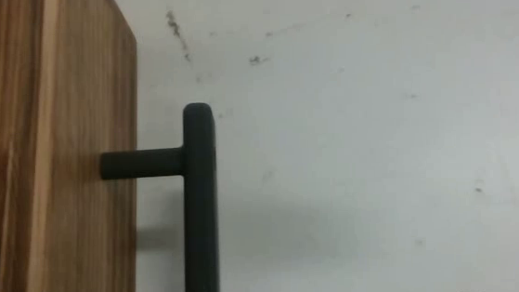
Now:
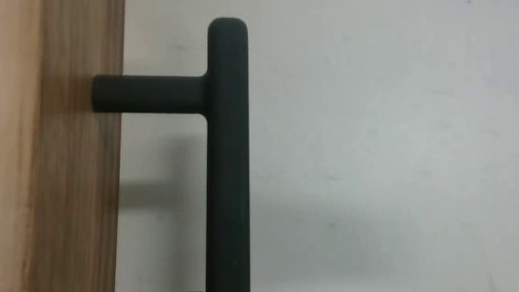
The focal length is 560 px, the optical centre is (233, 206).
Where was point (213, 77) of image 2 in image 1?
moved
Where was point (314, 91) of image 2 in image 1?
out of view
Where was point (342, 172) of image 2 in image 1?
out of view
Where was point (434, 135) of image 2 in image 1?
out of view
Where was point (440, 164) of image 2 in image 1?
out of view
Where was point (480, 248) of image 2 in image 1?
out of view
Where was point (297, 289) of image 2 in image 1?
out of view
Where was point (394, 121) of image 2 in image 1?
out of view
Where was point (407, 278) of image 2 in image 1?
out of view
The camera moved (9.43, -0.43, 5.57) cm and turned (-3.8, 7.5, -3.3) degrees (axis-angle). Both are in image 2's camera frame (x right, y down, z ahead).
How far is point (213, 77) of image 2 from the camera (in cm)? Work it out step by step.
Match in image 1: it moved, so can't triangulate
Depth ≈ 17.0 cm
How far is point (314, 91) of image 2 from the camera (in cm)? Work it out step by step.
Match in image 1: out of view, so can't triangulate
Depth ≈ 27.7 cm
